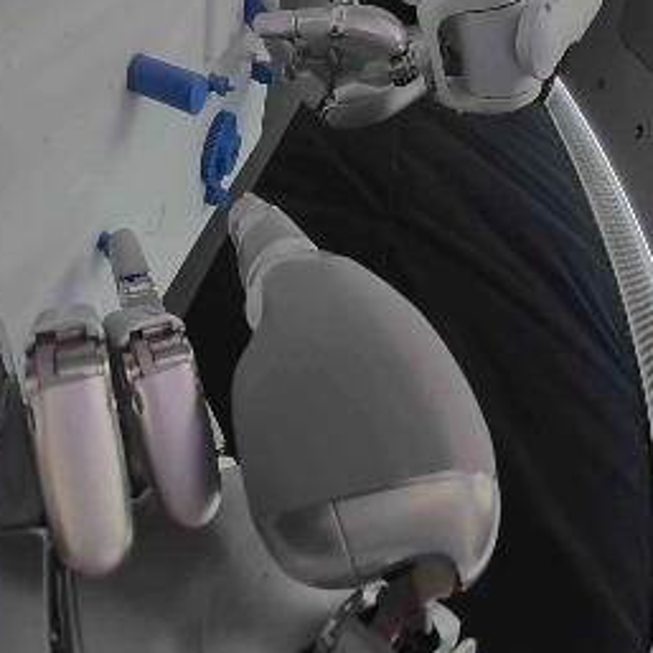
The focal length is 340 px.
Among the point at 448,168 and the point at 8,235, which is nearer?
the point at 8,235

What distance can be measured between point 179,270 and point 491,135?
75.59 inches

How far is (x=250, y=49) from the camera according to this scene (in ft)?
0.92

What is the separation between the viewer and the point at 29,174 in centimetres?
8.6

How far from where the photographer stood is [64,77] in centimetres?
8.7

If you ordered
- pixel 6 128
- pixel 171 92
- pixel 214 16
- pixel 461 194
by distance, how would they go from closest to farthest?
pixel 6 128, pixel 171 92, pixel 214 16, pixel 461 194

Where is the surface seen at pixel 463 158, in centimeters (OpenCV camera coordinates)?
(65.0, -58.1, 144.9)

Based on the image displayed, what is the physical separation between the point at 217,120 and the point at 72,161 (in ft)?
0.59

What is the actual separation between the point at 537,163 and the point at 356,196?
1.40 m

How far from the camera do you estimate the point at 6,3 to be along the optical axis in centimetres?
5.2

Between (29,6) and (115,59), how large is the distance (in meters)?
0.05

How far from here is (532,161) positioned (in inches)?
68.75

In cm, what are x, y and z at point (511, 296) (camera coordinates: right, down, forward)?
(65.5, -6.8, 113.7)

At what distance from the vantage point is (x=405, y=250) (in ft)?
3.45

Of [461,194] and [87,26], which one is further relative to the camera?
[461,194]

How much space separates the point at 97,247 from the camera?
14.7 cm

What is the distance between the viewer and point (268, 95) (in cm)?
42.2

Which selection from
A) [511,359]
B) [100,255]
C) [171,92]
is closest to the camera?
[171,92]

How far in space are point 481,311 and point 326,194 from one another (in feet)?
1.87

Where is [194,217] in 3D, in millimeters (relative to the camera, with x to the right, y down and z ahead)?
(-125, -84, 302)

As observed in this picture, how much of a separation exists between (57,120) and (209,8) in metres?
0.14

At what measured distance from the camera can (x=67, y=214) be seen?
11.5 cm

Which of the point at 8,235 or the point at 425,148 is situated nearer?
the point at 8,235
